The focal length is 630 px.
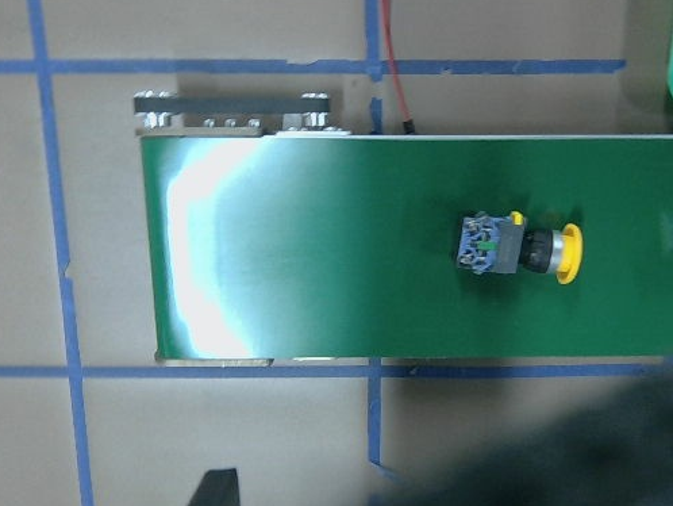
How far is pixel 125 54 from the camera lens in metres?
0.462

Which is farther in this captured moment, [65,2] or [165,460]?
[165,460]

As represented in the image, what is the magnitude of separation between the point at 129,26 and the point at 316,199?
0.192 meters

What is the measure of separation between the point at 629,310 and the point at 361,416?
226 millimetres

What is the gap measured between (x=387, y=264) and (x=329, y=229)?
4.5 centimetres

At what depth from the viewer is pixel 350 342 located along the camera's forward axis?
0.428 m

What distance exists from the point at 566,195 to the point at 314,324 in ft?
0.616

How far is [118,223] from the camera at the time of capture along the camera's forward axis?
0.489 meters

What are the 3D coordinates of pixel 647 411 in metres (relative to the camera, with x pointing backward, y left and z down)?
(-0.259, -0.133, 0.068)

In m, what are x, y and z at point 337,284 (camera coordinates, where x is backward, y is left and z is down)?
(-0.419, -0.001, 0.021)

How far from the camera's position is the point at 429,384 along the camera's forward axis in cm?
50.9

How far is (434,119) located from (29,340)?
0.362 meters

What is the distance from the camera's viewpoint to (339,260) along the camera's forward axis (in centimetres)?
41.6

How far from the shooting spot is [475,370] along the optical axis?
19.85 inches

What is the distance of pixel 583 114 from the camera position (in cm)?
45.8

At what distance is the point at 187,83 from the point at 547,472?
0.369m

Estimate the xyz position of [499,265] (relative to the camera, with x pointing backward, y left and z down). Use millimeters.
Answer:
(-404, -106, 8)

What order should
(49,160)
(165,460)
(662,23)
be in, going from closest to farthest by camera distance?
(662,23)
(49,160)
(165,460)

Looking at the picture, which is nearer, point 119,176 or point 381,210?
point 381,210

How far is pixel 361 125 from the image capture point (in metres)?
0.465

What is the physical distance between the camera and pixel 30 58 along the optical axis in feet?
1.526

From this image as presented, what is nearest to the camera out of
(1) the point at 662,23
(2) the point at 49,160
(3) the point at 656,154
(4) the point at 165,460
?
(3) the point at 656,154
